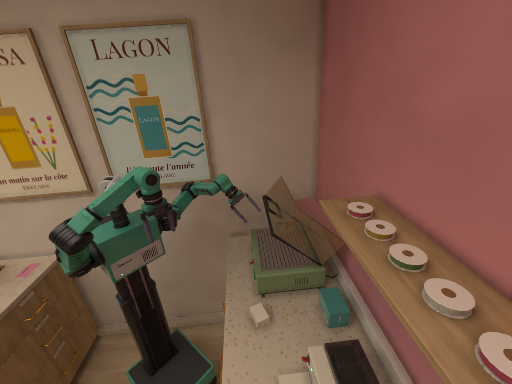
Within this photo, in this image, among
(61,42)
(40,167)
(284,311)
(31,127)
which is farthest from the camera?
(40,167)

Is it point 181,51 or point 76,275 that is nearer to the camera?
point 76,275

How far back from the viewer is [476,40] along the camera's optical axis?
48.6 centimetres

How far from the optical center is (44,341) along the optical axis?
1.483 metres

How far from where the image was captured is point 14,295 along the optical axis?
134.6 cm

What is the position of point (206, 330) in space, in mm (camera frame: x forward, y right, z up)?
(2046, -425, -1190)

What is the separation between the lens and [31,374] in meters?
1.380

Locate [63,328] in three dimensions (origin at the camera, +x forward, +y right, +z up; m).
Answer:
(1.638, -1.323, -0.938)

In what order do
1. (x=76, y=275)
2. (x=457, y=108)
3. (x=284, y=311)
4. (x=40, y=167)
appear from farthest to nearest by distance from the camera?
(x=40, y=167)
(x=284, y=311)
(x=76, y=275)
(x=457, y=108)

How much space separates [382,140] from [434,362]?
664mm

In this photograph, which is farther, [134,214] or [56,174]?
[56,174]

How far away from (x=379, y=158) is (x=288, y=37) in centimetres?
86.8

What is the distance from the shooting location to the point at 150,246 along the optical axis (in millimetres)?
1112

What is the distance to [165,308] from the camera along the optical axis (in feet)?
6.599

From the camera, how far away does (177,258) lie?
181.3 centimetres

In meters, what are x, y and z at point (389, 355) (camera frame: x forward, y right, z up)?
(0.864, 0.484, -0.593)

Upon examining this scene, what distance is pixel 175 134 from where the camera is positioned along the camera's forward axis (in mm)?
1430

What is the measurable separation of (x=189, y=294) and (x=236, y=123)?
1.434m

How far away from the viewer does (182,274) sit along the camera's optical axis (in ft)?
6.165

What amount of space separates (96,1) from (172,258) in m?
1.579

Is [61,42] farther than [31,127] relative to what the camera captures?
No

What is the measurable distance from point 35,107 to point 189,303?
1.701 meters

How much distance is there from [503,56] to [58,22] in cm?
171.9
